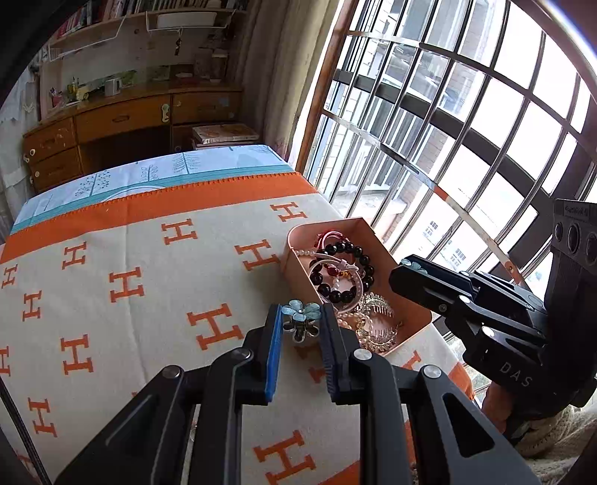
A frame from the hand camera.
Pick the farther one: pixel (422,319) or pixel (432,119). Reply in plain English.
It would be pixel (432,119).

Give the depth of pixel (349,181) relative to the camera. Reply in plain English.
That's 86.3 cm.

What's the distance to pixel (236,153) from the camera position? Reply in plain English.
Estimated at 47.7 cm.

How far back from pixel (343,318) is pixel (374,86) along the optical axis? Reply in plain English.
34.1 cm.

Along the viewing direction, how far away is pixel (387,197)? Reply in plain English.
Maybe 69.7 cm.

